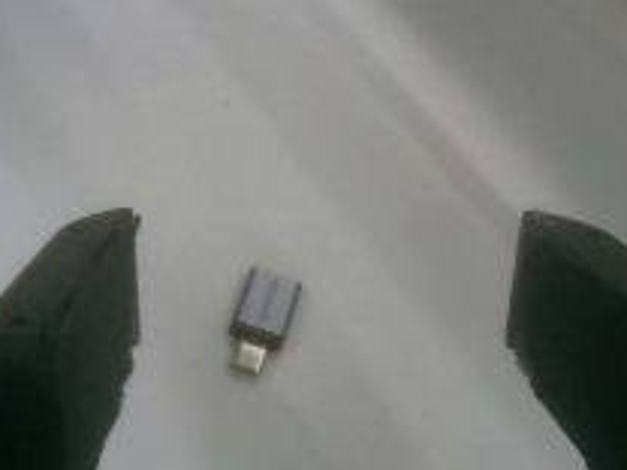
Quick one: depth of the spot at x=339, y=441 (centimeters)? 16.6
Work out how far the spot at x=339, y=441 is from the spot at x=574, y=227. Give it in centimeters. 9.4
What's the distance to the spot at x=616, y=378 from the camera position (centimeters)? 7.9
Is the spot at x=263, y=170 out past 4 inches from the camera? Yep
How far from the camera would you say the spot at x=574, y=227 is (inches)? 3.7
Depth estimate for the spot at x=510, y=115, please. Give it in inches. 8.7
